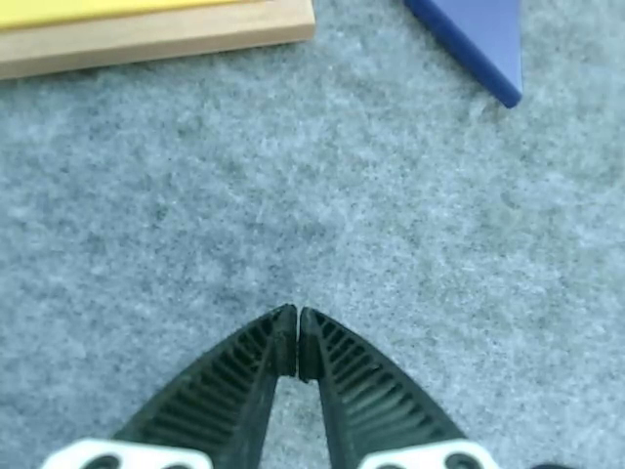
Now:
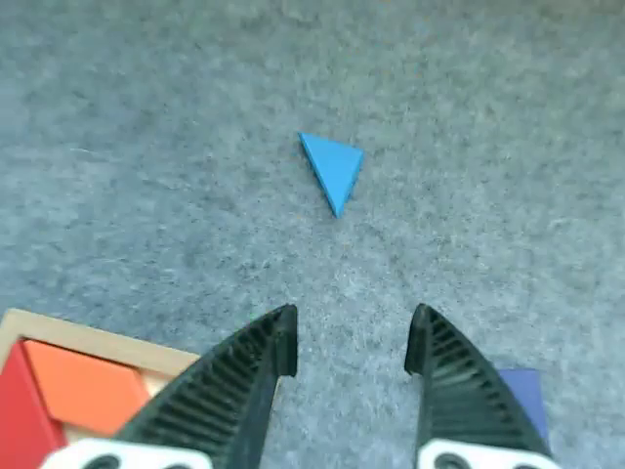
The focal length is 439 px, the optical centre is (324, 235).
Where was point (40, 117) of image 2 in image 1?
out of view
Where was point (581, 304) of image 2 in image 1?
out of view
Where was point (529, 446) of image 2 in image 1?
on the gripper
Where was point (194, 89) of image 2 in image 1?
out of view
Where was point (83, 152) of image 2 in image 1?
out of view
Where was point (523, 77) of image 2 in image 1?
out of view
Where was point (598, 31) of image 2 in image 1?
out of view
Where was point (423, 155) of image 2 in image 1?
out of view
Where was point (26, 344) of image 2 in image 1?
out of view
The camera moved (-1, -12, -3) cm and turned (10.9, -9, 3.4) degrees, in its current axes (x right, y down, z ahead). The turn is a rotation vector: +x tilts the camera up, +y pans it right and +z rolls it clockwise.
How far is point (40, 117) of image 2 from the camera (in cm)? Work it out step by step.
In image 1: out of view, so can't triangulate
Depth ≈ 22.8 cm
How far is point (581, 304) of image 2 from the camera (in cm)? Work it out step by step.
In image 1: out of view, so can't triangulate
Depth ≈ 19.6 cm
